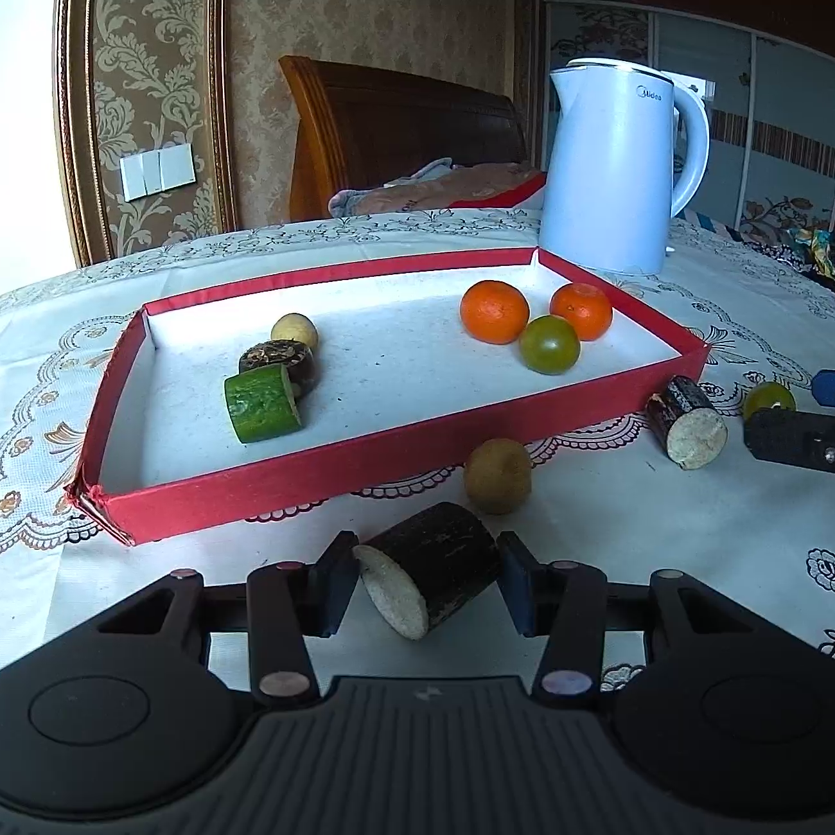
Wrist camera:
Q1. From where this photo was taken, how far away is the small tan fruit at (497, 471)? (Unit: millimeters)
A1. 177

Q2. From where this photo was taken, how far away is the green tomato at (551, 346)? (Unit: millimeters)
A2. 253

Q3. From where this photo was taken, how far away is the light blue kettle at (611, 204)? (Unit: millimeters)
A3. 425

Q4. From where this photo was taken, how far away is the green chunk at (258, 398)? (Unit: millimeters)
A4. 200

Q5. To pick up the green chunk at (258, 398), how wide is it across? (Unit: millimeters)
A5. 29

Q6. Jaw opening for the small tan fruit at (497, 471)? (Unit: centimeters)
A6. 2.6

